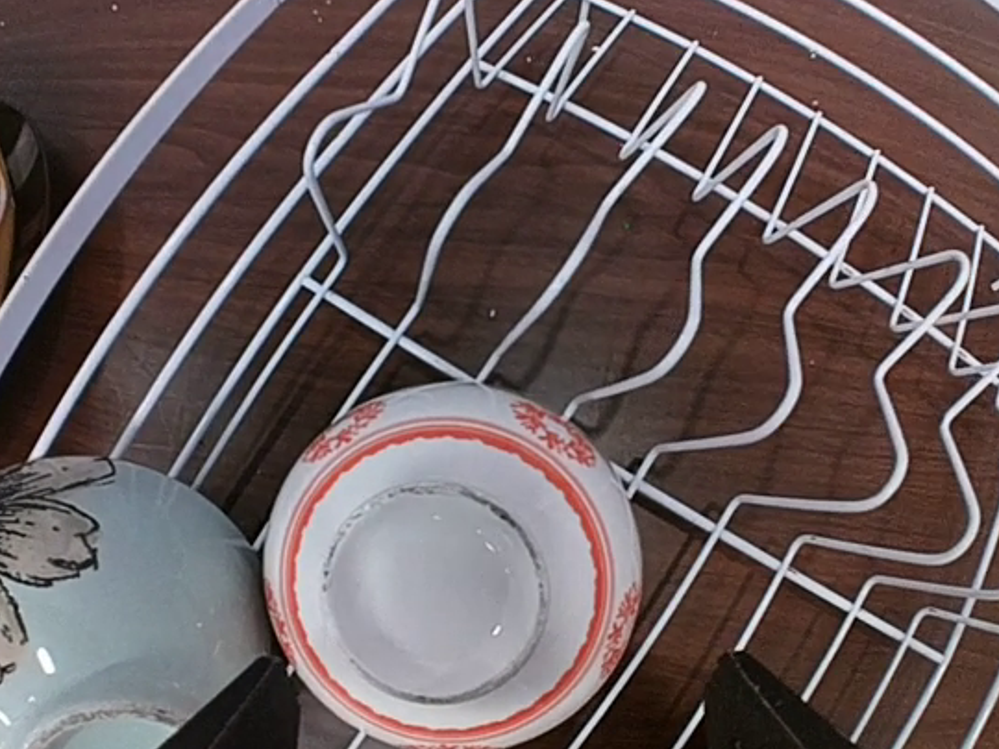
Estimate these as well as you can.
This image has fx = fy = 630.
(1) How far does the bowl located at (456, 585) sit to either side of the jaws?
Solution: Roughly 0.9 cm left.
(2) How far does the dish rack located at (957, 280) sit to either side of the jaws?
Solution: Roughly 20.7 cm right.
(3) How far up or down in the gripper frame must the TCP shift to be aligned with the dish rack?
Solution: 2.9 cm up.
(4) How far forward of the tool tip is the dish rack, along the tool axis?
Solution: 16.1 cm ahead.
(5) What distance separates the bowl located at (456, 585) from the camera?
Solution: It's roughly 12.7 cm from the lens.
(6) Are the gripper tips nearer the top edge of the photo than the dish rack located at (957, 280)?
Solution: No.
